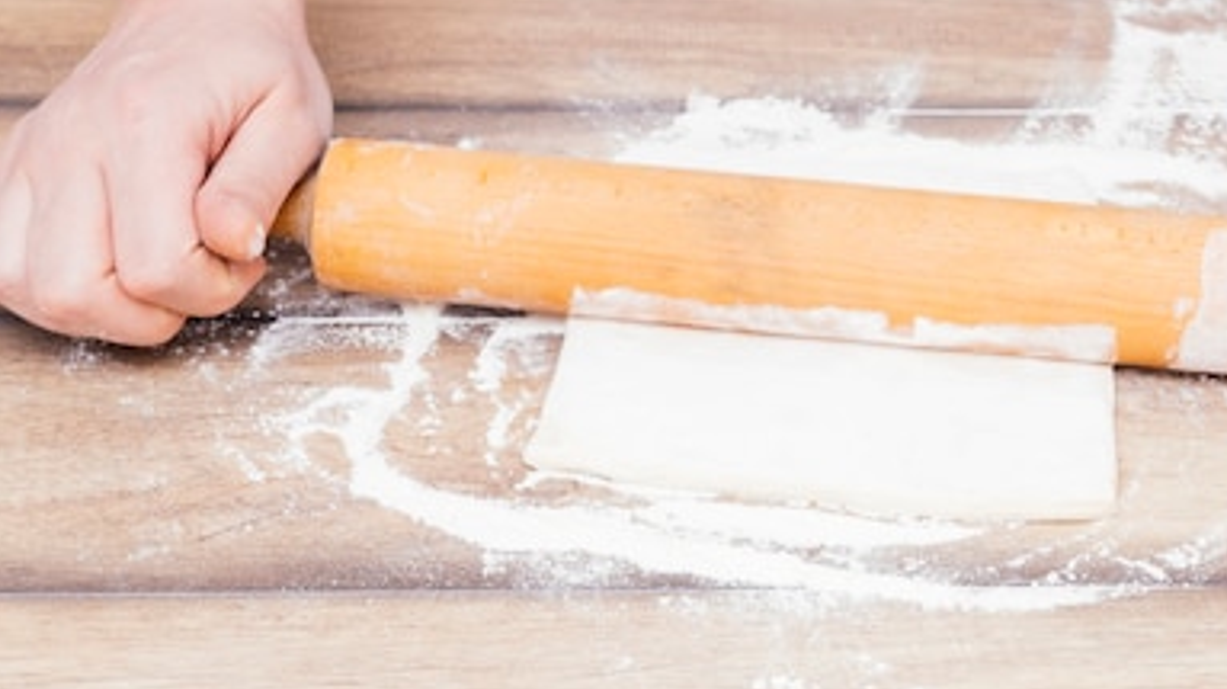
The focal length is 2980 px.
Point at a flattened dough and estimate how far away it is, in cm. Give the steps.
Location: (828, 421)
Edges: (546, 402), (1110, 447)
Size in pixels = √((1110 − 546)² + (447 − 402)²) = 566 px
True size ≈ 14.1 cm
Depth = focal length × true size ÷ size in pixels = 2980 × 14.1 ÷ 566 = 74.2 cm
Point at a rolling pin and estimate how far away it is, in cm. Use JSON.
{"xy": [860, 254], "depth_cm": 76.5}
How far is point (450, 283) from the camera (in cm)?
77.6
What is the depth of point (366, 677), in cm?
67.5
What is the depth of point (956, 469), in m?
0.733
